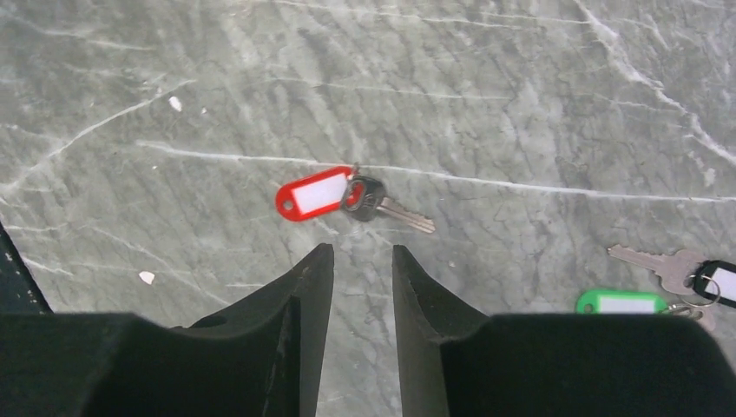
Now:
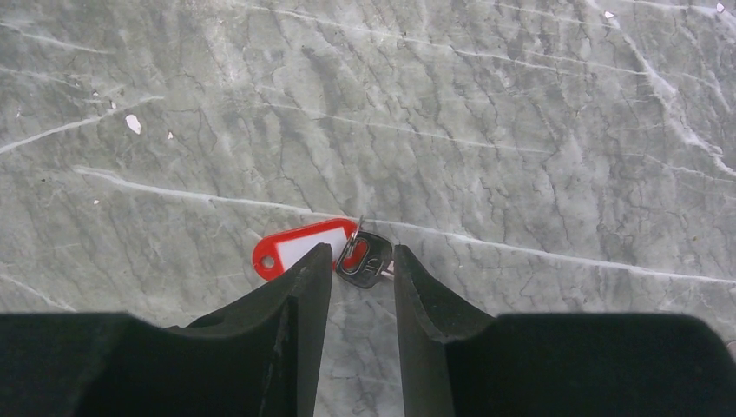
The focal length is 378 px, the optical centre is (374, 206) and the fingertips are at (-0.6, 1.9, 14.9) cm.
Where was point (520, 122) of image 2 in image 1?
[482, 74]
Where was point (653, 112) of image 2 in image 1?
[598, 56]
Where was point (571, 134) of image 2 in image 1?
[527, 81]
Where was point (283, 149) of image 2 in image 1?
[291, 114]
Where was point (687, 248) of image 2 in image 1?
[636, 171]
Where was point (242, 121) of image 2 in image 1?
[257, 93]
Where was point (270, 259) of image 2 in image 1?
[289, 202]
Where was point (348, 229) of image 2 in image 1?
[348, 174]
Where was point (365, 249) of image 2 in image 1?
[362, 189]
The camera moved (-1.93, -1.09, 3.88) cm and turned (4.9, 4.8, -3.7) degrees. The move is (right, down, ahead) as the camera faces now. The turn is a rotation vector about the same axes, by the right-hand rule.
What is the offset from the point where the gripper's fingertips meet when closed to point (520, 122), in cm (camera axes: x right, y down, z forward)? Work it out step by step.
Match in image 1: (482, 74)
Lens distortion: small
Corrected for the turn = (482, 74) rotated by (-4.9, -4.8, 3.7) degrees = (453, 117)
Parallax in x = 453 - 520 = -67 px
Pixels from centre = 453 - 374 = 79 px
Depth = (focal length · move right - pixels from centre · move ahead) / parallax = (378 · (-1.93) - 79 · 3.88) / (-67) = (-729.54 - 306.52) / (-67) = -1036.06 / (-67) = 15.5 cm
Right of the camera = (x - centre x) · depth / focal length = (520 - 374) · 15.5 / 378 = 6.0 cm
Down from the camera = (y - centre y) · depth / focal length = (122 - 206) · 15.5 / 378 = -3.4 cm
Offset = (right, down, depth) - fingertips = (6.0, -3.4, 15.5) - (-0.6, 1.9, 14.9) = (6.6, -5.3, 0.6) cm
Would the fingertips close on that exact spot? no
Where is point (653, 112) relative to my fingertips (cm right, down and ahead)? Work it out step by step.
Match in image 1: (598, 56)
Lens distortion: small
Corrected for the turn = (598, 56) rotated by (-4.9, -4.8, 3.7) degrees = (559, 111)
Parallax in x = 559 - 653 = -94 px
Pixels from centre = 559 - 374 = 185 px
Depth = (focal length · move right - pixels from centre · move ahead) / parallax = (378 · (-1.93) - 185 · 3.88) / (-94) = (-729.54 - 717.8) / (-94) = -1447.34 / (-94) = 15.4 cm
Right of the camera ≈ 11.5 cm
Down from the camera ≈ -3.9 cm
Offset = (right, down, depth) - fingertips = (11.5, -3.9, 15.4) - (-0.6, 1.9, 14.9) = (12.1, -5.8, 0.5) cm
Would the fingertips close on that exact spot? no
